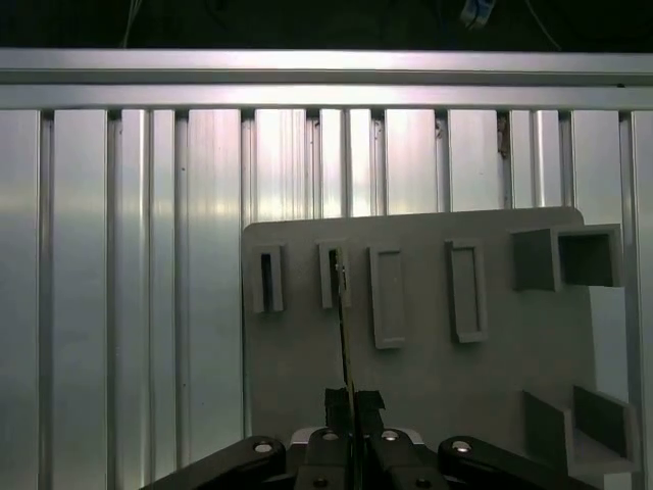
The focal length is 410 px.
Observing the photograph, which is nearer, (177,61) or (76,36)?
(177,61)

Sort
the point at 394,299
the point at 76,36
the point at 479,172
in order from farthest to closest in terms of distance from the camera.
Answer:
1. the point at 76,36
2. the point at 479,172
3. the point at 394,299

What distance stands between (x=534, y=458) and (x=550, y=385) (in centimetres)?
4.3

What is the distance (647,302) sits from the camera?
0.25 meters

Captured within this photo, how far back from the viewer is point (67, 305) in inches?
9.28

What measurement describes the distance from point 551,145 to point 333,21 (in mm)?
1010

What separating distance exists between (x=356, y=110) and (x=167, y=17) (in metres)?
1.08

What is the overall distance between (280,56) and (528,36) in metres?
1.16

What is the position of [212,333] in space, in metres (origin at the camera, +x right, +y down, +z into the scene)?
(-0.066, 0.049, 0.239)

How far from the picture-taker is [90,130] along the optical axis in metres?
0.24

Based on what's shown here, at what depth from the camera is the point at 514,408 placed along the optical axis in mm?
237

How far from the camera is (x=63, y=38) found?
1.06m

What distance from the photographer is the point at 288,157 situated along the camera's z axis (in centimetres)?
24.5

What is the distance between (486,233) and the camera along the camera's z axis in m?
0.24

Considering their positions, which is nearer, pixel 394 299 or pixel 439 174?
pixel 394 299

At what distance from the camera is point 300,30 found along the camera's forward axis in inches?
42.64

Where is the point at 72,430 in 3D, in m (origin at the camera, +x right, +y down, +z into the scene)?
(-0.147, 0.105, 0.233)
